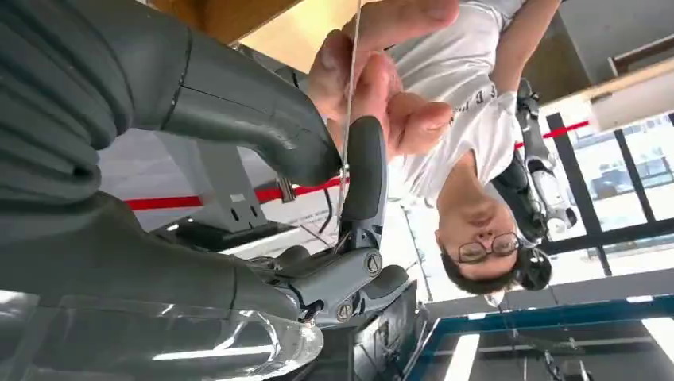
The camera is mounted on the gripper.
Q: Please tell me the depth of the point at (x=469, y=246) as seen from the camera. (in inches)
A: I'd say 31.2 in.
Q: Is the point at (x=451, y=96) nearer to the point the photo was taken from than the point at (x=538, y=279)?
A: yes
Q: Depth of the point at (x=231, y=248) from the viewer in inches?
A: I'd estimate 42.4 in.
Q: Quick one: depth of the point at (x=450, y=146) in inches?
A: About 32.5 in.
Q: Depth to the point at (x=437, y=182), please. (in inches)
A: It's about 33.2 in away.
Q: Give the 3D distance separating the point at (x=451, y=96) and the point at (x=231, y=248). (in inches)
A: I get 30.4 in.
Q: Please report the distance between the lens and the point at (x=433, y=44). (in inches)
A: That's 32.2 in.
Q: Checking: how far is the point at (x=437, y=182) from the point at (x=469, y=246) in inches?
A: Best guess: 6.7 in.
